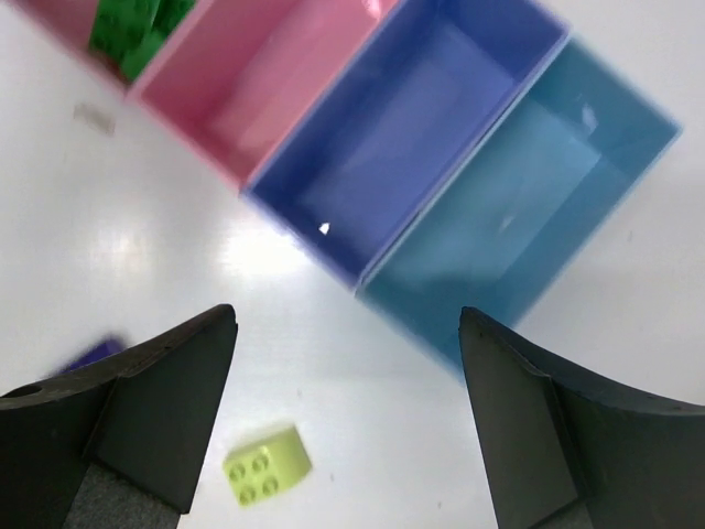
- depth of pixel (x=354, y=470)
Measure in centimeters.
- 29.1 cm
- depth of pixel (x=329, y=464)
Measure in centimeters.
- 29.1 cm
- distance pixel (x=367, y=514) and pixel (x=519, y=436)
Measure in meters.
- 0.243 m
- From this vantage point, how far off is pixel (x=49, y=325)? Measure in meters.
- 0.290 m
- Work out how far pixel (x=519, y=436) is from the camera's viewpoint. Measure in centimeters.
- 9.2 cm
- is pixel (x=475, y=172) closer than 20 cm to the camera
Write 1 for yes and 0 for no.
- 0
